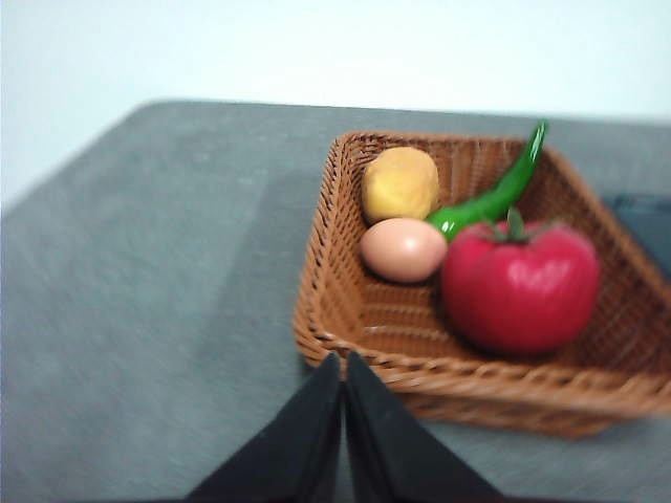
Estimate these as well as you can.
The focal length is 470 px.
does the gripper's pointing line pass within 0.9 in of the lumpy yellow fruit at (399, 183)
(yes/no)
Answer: no
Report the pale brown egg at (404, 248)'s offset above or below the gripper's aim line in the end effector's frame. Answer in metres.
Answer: down by 0.035 m
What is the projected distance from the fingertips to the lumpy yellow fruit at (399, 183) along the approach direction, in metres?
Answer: roughly 0.239 m
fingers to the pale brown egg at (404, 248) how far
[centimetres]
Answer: roughly 19.1 cm
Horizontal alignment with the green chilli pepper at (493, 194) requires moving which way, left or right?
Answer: right
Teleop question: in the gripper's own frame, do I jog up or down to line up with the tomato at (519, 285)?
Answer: down
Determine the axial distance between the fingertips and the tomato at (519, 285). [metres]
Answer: roughly 0.112 m
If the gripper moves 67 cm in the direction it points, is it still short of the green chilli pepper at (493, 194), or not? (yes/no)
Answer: no
